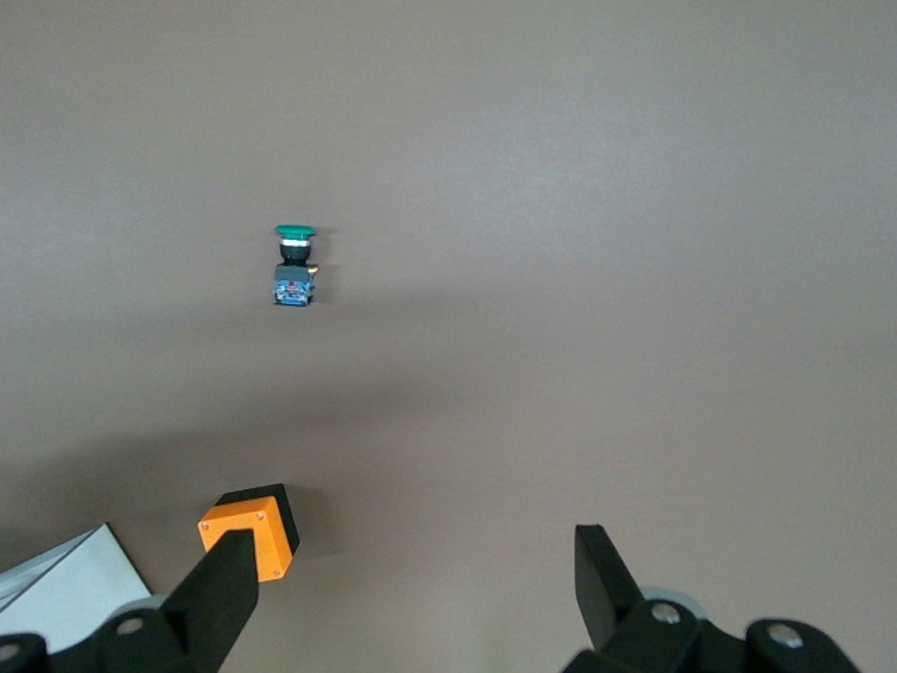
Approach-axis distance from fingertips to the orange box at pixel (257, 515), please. Around 0.368 m
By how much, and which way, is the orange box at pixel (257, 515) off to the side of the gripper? Left 0.183 m
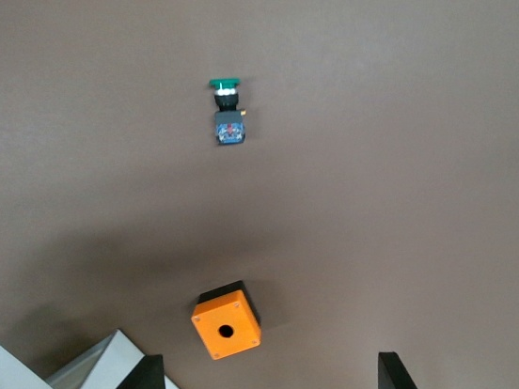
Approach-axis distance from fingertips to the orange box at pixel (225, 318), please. Around 0.328 m
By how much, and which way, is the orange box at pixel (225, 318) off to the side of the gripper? Left 0.083 m
